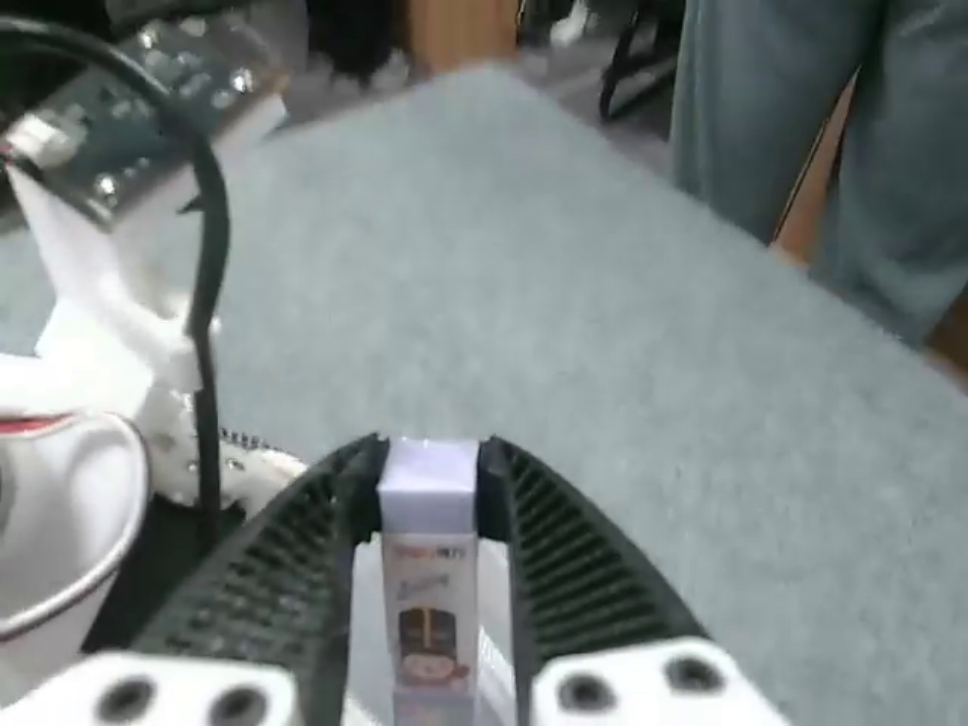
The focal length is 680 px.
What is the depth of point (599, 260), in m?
0.544
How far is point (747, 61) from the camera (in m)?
0.626
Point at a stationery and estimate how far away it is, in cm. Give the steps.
Position in the image: (427, 605)
Edge pixels: (383, 583), (477, 583)
Size in pixels = 477 − 383 = 94 px
Actual size ≈ 1.8 cm
Depth = focal length × actual size ÷ size in pixels = 680 × 1.8 ÷ 94 = 13.0 cm
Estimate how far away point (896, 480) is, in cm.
42.1
